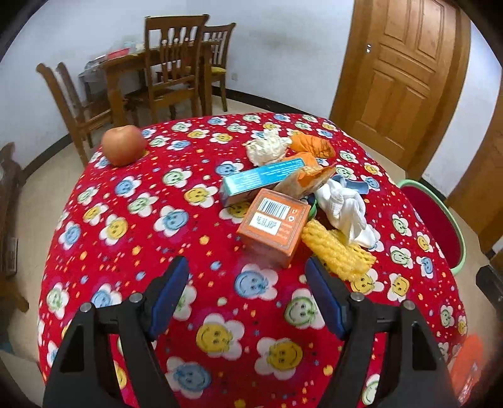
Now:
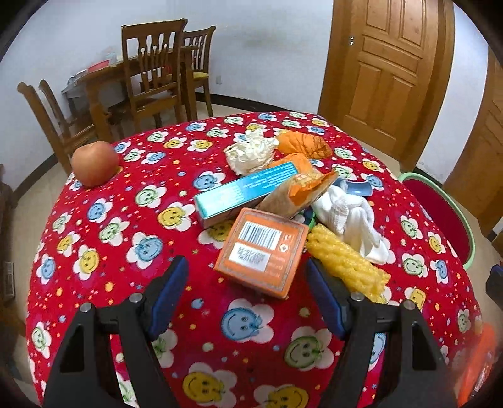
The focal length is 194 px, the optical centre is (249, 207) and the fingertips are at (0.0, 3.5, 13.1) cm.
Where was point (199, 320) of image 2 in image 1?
[216, 279]
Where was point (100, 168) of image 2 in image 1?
[129, 150]
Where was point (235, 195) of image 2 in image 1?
[254, 179]
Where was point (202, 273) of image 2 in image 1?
[222, 241]
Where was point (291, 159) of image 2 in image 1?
[301, 156]
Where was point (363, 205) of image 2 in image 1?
[356, 197]
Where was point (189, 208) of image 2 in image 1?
[212, 189]
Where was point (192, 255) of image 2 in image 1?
[214, 227]
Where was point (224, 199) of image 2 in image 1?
[245, 182]
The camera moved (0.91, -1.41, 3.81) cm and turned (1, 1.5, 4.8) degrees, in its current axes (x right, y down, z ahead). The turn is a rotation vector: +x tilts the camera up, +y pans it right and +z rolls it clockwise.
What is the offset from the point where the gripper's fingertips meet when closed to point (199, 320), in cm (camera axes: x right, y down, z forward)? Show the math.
Match in image 1: (216, 279)
Lens distortion: too large to triangulate
Depth by eye ≈ 12.0 cm
Right of the camera ≈ -3.6 cm
Down from the camera ≈ 8.2 cm
Offset = (right, down, depth) − fingertips = (-3.6, 8.2, 12.0) − (0.0, 3.5, 13.1) = (-3.6, 4.7, -1.1) cm
Between the fingers? no
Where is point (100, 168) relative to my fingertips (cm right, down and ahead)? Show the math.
Match in image 1: (129, 150)
Lens distortion: too large to triangulate
Depth by eye ≈ 20.4 cm
Right of the camera ≈ -20.5 cm
Down from the camera ≈ -5.4 cm
Offset = (right, down, depth) − fingertips = (-20.5, -5.4, 20.4) − (0.0, 3.5, 13.1) = (-20.5, -8.9, 7.3) cm
Between the fingers? no
